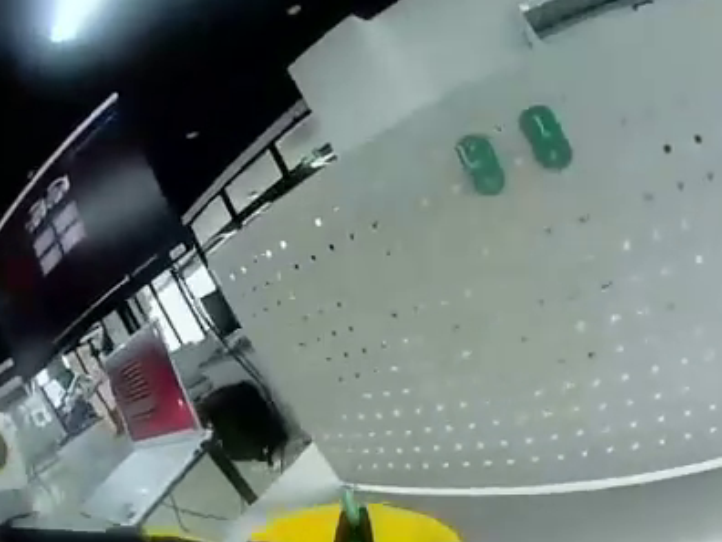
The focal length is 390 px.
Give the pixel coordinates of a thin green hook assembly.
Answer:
(350, 519)

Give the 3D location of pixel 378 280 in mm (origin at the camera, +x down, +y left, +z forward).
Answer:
(8, -15, 335)

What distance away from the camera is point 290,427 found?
2.588 m

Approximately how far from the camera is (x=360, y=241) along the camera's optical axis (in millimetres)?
332

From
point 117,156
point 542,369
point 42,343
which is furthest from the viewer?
point 42,343

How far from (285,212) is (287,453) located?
8.260 ft

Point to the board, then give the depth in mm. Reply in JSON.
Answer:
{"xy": [580, 278], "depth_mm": 244}

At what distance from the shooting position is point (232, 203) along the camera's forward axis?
4799 mm

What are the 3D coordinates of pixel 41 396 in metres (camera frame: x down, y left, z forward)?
(1.475, 4.208, 3.555)

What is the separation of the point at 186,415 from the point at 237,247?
0.431 m

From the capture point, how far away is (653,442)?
0.785 feet

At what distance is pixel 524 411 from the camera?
0.994 ft

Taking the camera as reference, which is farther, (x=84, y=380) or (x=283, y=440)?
(x=84, y=380)

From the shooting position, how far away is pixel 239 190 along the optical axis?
183.74 inches

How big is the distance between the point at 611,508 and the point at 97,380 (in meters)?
4.940

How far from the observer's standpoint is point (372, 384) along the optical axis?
386 millimetres

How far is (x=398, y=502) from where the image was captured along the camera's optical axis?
41.3 centimetres

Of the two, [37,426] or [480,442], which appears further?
[37,426]

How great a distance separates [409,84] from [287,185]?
2083mm

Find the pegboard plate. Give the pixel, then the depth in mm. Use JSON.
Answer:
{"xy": [617, 298], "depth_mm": 232}
